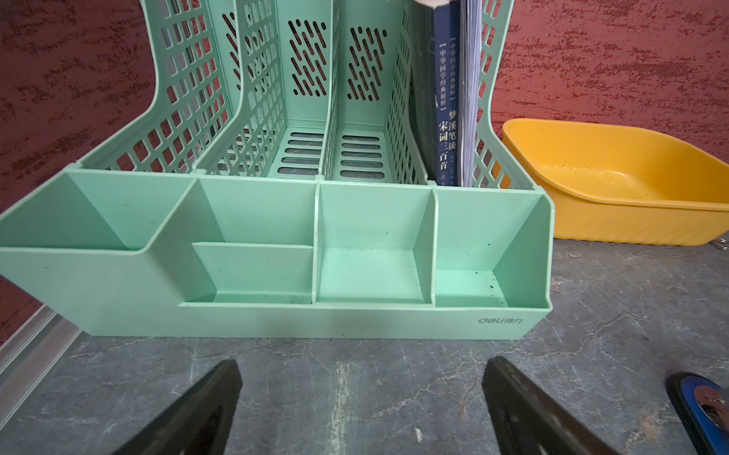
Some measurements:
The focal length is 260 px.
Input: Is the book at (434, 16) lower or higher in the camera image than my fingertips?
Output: higher
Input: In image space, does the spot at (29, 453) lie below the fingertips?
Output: yes
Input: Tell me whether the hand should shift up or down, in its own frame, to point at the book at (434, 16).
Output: up
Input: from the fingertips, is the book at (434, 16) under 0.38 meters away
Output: yes
